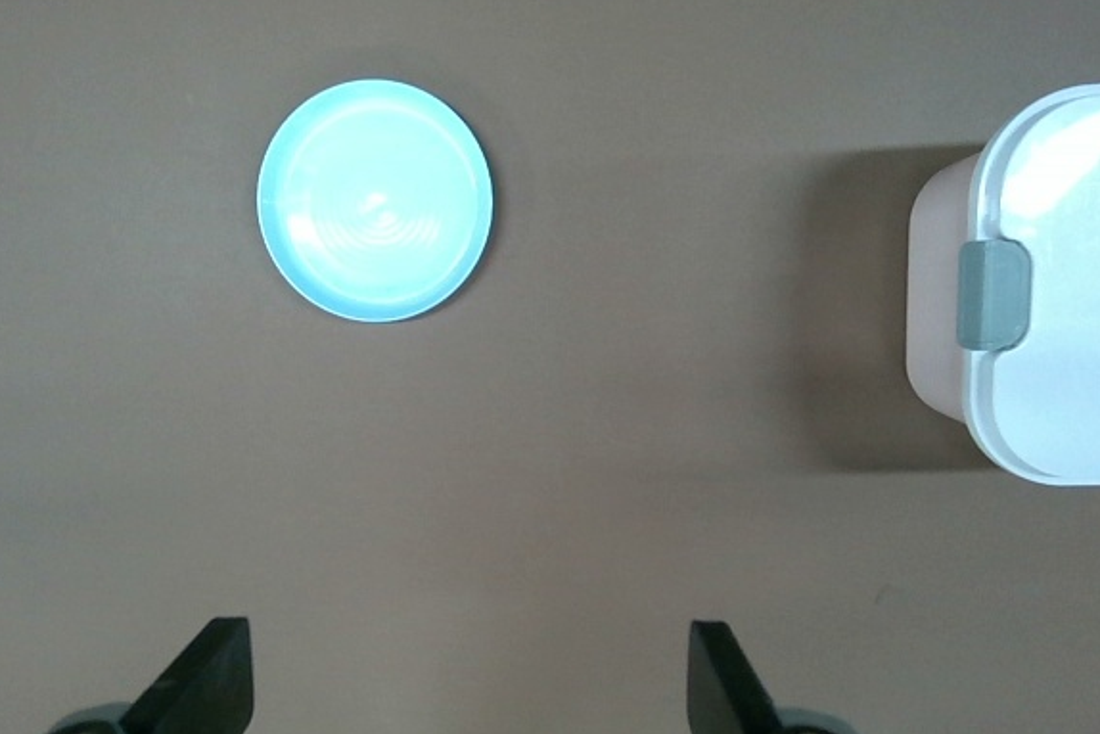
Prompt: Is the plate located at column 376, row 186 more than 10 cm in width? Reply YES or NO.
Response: YES

